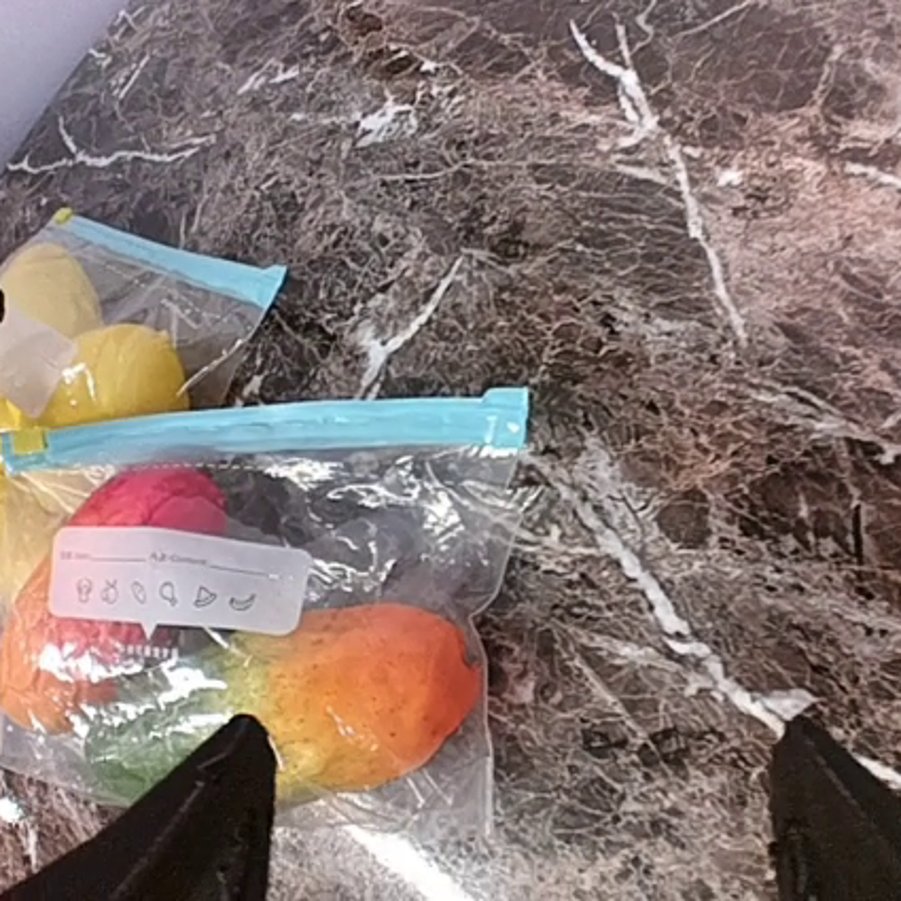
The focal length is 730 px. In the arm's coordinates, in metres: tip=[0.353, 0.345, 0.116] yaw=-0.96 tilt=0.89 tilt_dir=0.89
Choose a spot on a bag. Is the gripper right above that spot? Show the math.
Bag: at (289, 567)
Going straight down, the gripper lands at: (649, 722)
Offset right in the picture ≈ -0.085 m
Offset up in the picture ≈ 0.041 m
Picture right, in the arm's axes = (cos(yaw), sin(yaw)) = (cos(-0.96), sin(-0.96)) = (0.574, -0.819)
Picture up, in the arm's axes = (-sin(yaw), cos(yaw)) = (0.819, 0.574)
Move = offset right · picture right + offset up · picture up = -0.085 · (0.574, -0.819) + 0.041 · (0.819, 0.574) = (-0.015, 0.093) m
Goal = tip + move = (0.353, 0.345) + (-0.015, 0.093) = (0.338, 0.438) m
Distance to move = √((-0.015)² + 0.093²) = 0.094 m
Lined up (within 0.02 m)? 0.094 ≥ 0.02, so no
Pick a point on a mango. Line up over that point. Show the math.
Mango: at (58, 666)
Going straight down, the gripper lands at: (649, 722)
Offset right in the picture ≈ -0.159 m
Offset up in the picture ≈ 0.006 m
Picture right, in the arm's axes = (cos(yaw), sin(yaw)) = (cos(-0.96), sin(-0.96)) = (0.574, -0.819)
Picture up, in the arm's axes = (-sin(yaw), cos(yaw)) = (0.819, 0.574)
Move = offset right · picture right + offset up · picture up = -0.159 · (0.574, -0.819) + 0.006 · (0.819, 0.574) = (-0.086, 0.134) m
Goal = tip + move = (0.353, 0.345) + (-0.086, 0.134) = (0.267, 0.479) m
Distance to move = √((-0.086)² + 0.134²) = 0.159 m
Already lined up (within 0.02 m)? 0.159 ≥ 0.02, so no
